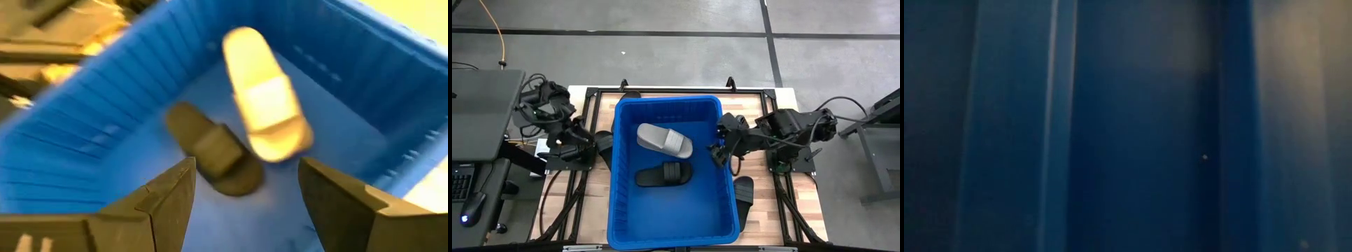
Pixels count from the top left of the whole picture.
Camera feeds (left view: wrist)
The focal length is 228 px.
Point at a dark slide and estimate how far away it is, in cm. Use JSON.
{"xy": [213, 151], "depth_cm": 45.5}
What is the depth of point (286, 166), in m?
0.44
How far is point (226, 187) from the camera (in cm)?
44.0
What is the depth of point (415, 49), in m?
0.28
